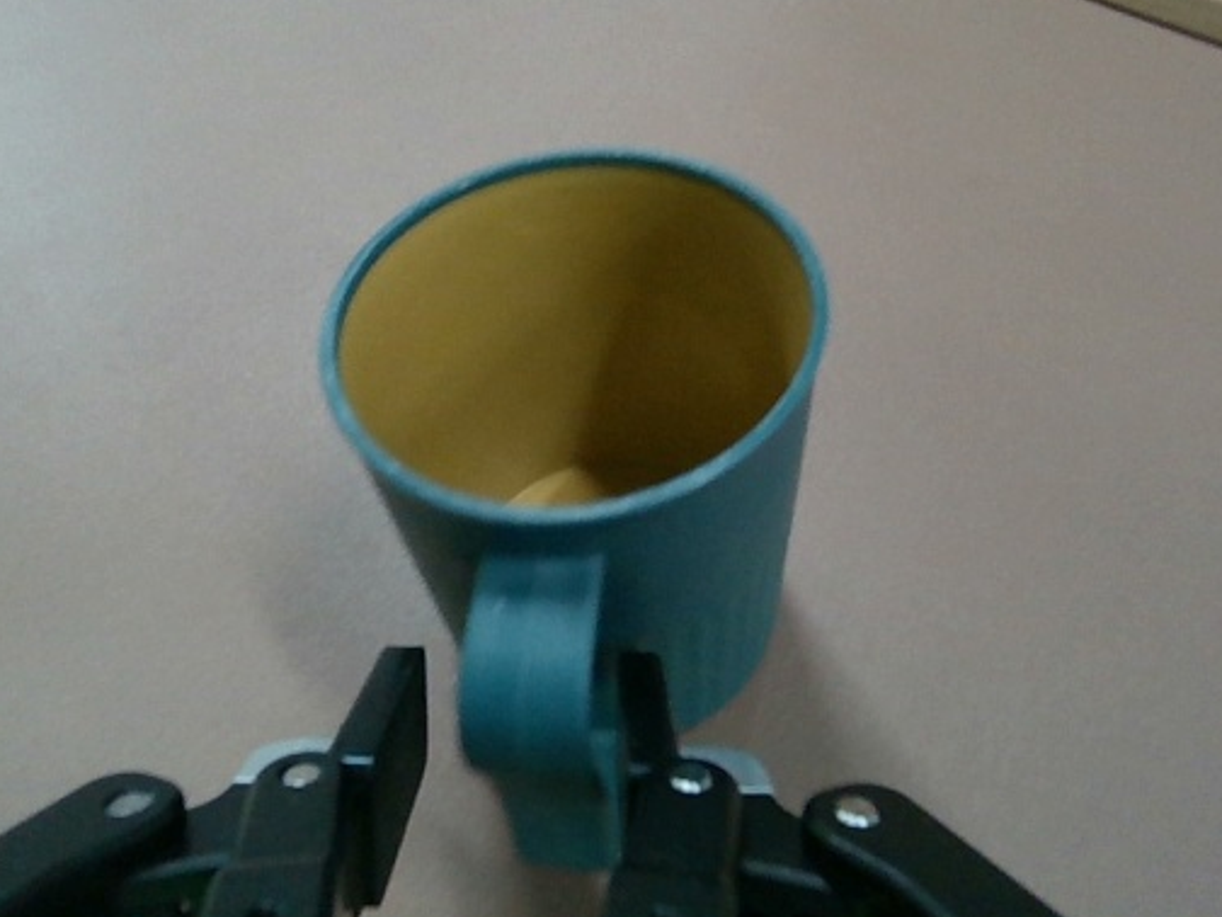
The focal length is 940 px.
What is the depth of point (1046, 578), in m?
0.215
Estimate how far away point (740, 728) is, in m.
0.200
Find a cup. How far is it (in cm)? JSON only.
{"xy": [573, 348], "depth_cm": 20.9}
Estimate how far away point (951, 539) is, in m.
0.224
